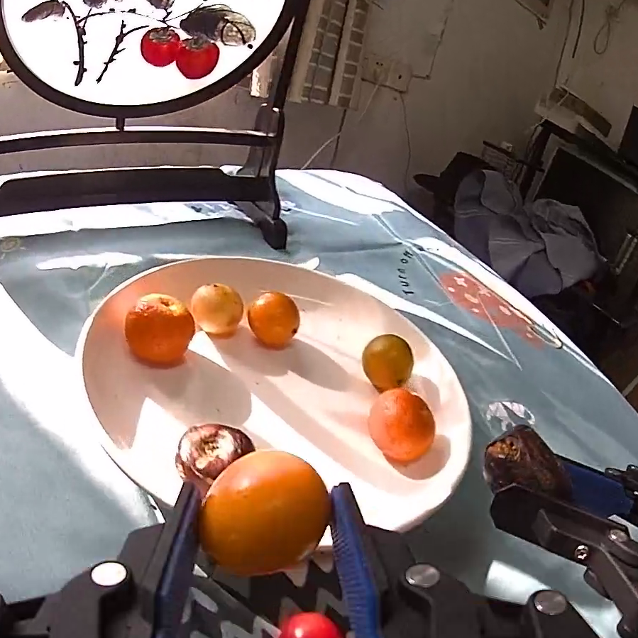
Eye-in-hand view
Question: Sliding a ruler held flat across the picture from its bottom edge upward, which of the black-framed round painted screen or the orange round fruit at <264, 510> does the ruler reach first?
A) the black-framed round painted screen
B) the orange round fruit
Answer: B) the orange round fruit

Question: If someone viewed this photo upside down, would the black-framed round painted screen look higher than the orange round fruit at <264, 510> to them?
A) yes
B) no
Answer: B) no

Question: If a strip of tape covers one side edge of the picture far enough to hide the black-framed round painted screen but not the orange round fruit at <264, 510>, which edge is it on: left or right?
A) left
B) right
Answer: A) left

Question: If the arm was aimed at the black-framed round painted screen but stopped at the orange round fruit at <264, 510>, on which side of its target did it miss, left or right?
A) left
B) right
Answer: B) right

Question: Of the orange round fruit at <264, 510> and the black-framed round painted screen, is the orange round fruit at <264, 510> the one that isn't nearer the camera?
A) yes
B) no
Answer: B) no

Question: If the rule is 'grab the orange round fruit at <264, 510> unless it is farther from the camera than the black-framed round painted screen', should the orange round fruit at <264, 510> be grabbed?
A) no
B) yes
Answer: B) yes

